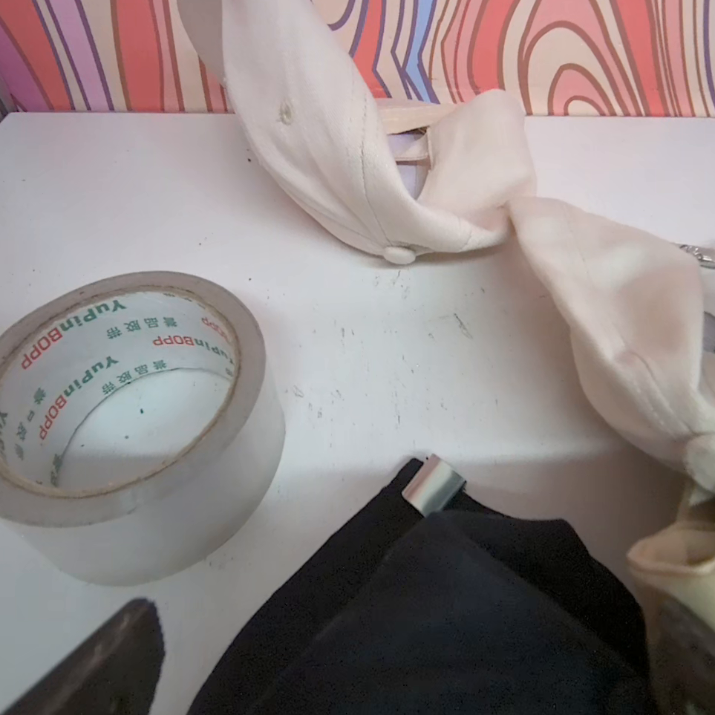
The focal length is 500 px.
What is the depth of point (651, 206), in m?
0.32
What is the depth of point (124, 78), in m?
0.39
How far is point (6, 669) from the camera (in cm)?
15.2
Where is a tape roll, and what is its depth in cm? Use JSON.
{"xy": [135, 327], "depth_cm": 19.9}
